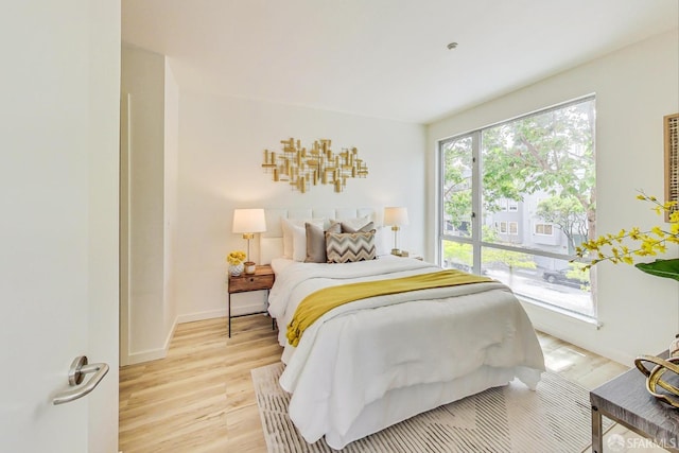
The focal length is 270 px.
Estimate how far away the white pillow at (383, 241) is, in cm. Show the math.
Edges: (382, 226), (384, 255)
Actual size: about 37.8 cm
Size in the image = sqrt((384 - 382)^2 + (255 - 226)^2) = 29 px
Distance from the camera = focal length * actual size / size in the image = 270 * 37.8 / 29 = 351.9 cm
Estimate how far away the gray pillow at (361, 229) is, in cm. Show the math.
Edges: (340, 228), (374, 226)
Actual size: about 40.2 cm
Size in the image = sqrt((374 - 340)^2 + (228 - 226)^2) = 34 px
Distance from the camera = focal length * actual size / size in the image = 270 * 40.2 / 34 = 319.2 cm
